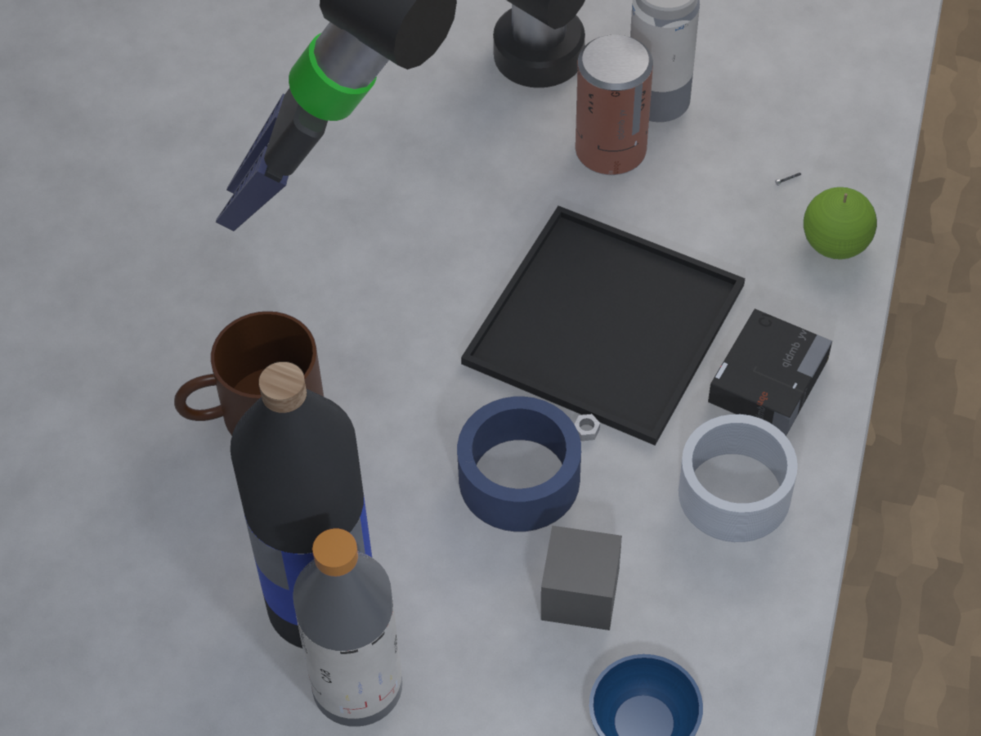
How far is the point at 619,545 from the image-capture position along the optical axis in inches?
60.07

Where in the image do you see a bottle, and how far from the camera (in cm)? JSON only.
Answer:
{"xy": [295, 484], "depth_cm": 134.3}

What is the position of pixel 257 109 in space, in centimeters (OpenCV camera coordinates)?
(-21.9, -24.3, 186.1)

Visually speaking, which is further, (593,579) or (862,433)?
(862,433)

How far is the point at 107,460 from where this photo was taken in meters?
1.643

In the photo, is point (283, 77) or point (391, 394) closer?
point (391, 394)

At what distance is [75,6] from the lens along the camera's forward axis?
1942 mm

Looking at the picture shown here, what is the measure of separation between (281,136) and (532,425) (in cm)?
32.7

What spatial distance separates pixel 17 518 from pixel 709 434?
56.8 centimetres

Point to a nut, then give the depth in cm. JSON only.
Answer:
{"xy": [590, 422], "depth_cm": 165.0}

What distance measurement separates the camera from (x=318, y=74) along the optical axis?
143.8 centimetres

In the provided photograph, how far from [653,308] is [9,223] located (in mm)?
587

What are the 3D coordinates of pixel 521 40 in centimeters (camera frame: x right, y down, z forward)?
(2.9, -30.6, 184.7)

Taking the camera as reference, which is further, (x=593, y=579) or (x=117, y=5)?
(x=117, y=5)

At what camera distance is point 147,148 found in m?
1.836

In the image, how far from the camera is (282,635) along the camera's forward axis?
1541 millimetres

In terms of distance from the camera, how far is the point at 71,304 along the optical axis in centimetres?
173.4

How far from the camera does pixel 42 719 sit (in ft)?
4.956

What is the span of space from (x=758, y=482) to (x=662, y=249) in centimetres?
24.5
